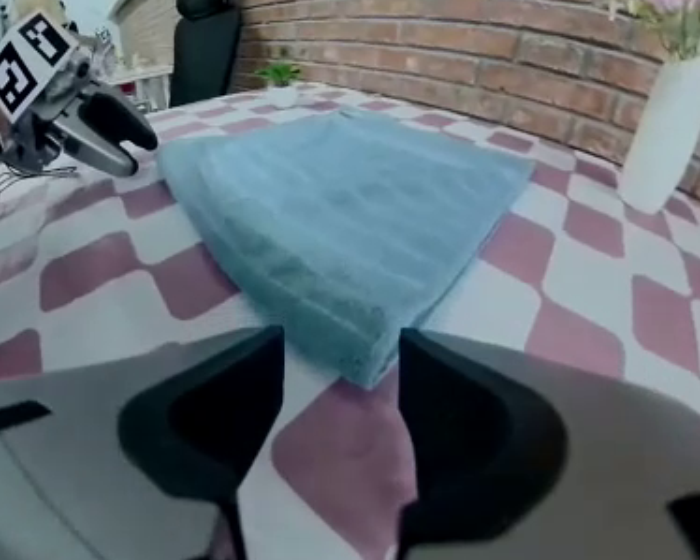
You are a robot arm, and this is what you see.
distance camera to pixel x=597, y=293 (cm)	18
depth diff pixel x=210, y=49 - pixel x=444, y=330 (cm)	52
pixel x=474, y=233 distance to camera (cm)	21
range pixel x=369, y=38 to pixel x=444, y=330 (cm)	65
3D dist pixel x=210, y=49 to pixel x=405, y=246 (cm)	104
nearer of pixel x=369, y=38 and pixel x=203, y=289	pixel x=203, y=289
